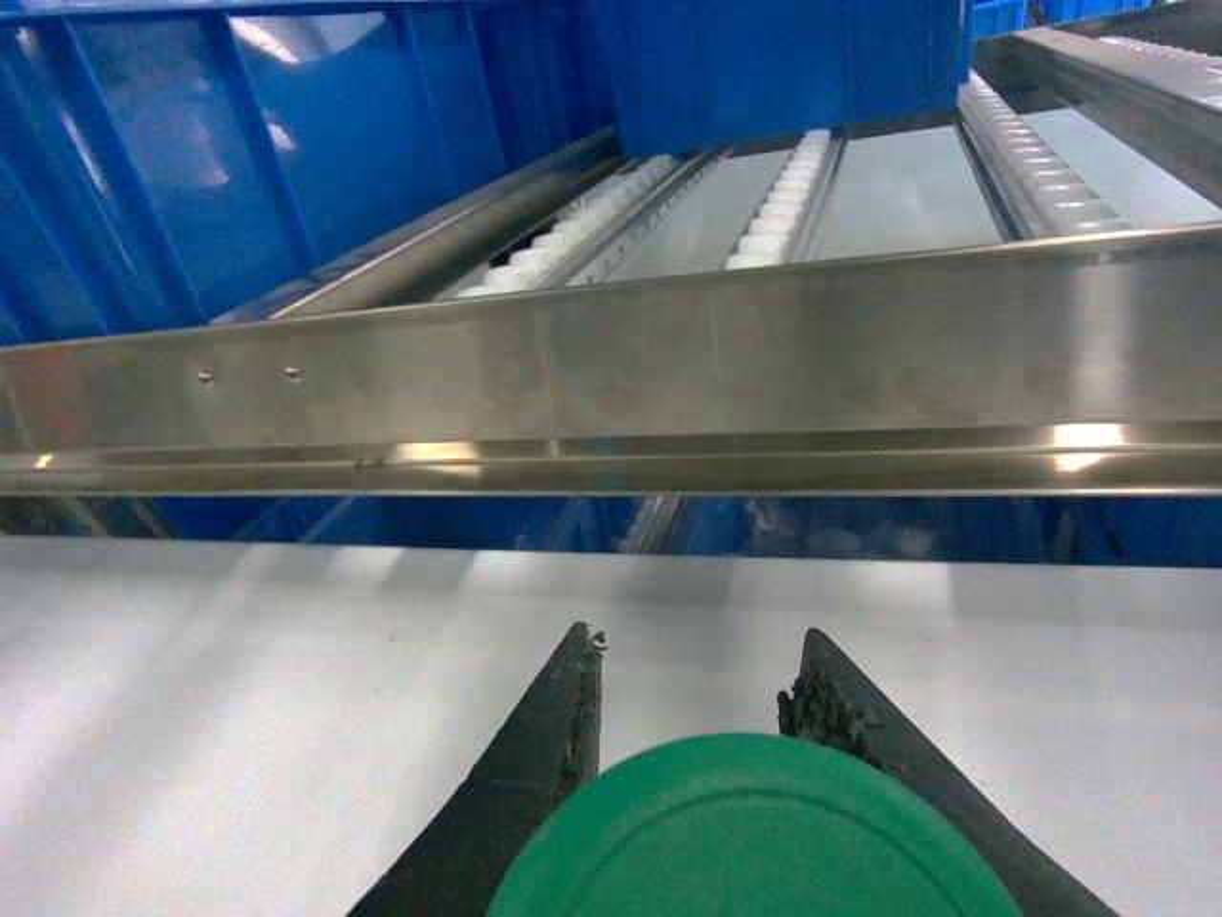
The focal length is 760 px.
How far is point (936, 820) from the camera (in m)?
0.064
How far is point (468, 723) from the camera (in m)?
0.372
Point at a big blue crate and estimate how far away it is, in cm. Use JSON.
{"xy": [707, 71], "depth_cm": 71.0}
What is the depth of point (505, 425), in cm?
34.6
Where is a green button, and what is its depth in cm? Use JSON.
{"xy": [715, 826], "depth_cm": 6.1}
